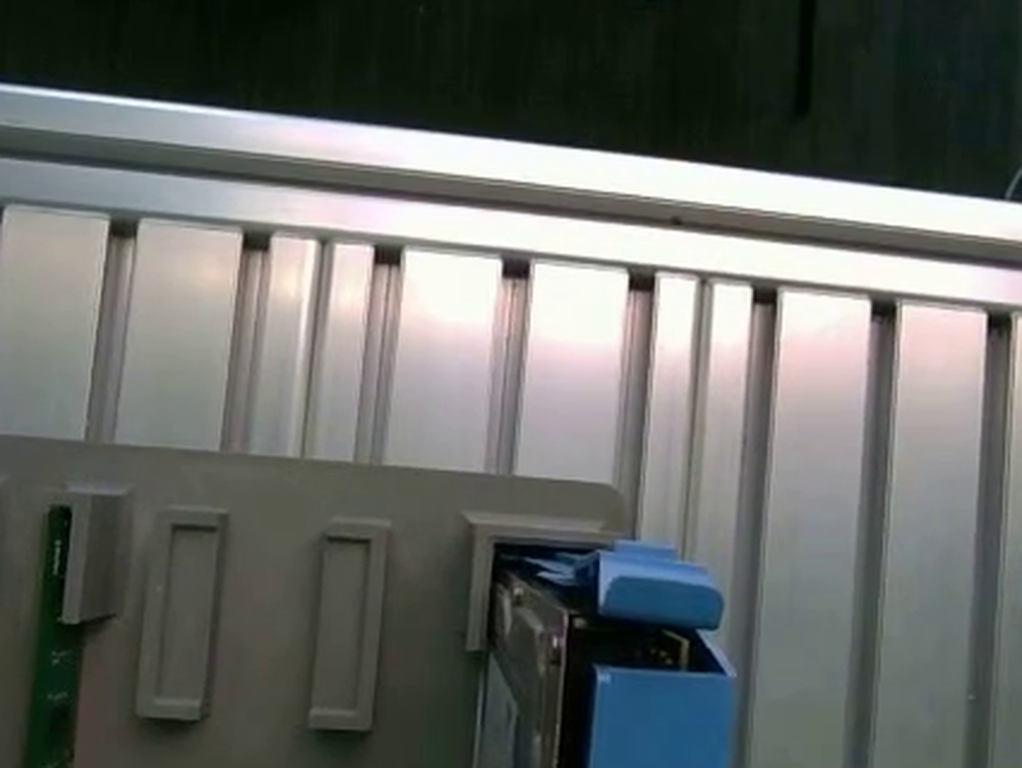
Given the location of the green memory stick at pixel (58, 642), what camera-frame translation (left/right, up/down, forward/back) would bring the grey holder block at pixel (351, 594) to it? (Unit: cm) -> Left by 7.5 cm; down by 1.1 cm; back by 1.8 cm
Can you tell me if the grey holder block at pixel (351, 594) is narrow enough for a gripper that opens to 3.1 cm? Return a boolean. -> True
